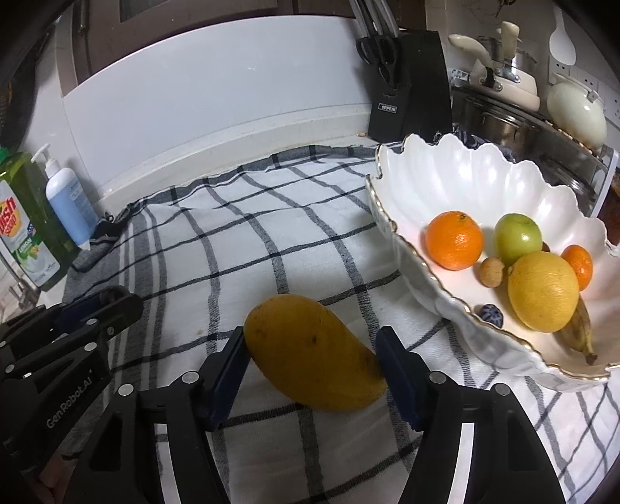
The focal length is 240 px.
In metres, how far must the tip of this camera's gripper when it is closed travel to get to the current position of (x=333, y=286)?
0.053

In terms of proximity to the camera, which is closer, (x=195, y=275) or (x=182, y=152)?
(x=195, y=275)

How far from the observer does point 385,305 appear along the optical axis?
0.525 feet

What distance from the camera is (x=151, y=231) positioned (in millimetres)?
252

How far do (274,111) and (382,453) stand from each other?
0.446m

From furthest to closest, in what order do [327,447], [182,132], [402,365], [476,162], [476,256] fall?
[182,132]
[476,162]
[476,256]
[327,447]
[402,365]

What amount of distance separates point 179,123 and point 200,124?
1.37 inches

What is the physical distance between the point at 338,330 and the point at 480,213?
225mm

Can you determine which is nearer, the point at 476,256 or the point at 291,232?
the point at 476,256

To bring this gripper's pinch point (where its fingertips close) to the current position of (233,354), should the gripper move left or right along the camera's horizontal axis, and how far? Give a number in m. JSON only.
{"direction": "left", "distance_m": 0.035}

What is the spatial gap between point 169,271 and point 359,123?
16.15 inches

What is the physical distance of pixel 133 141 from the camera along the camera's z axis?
255 mm

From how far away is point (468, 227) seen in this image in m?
0.145

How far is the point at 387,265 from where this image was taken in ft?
0.604

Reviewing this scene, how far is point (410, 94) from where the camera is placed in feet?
0.916

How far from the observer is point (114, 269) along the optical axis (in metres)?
0.211

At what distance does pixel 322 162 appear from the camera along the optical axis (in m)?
0.313

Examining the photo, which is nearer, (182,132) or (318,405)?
(318,405)

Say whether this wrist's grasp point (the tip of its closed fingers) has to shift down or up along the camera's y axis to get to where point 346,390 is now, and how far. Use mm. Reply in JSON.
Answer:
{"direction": "down", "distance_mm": 20}

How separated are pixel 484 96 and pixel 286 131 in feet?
1.348

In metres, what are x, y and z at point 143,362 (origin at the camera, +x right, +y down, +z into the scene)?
(-0.130, 0.073, 0.138)

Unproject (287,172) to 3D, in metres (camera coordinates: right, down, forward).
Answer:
(-0.035, -0.126, 0.303)

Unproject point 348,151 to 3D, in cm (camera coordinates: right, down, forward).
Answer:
(5.0, -16.6, 31.5)

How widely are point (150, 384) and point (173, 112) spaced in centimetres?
35.9

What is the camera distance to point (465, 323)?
3.54 inches

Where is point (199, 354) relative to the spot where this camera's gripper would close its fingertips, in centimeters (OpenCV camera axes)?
(-8.0, 2.4, 1.5)

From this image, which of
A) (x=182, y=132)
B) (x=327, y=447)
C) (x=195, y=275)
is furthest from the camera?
(x=182, y=132)
